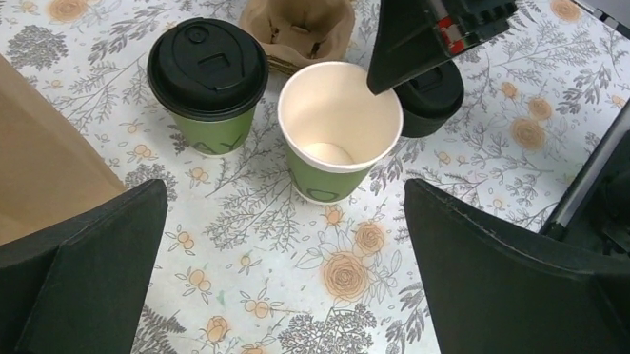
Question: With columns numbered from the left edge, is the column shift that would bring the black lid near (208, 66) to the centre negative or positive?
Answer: positive

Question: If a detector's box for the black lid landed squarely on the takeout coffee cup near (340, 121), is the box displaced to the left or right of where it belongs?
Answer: right

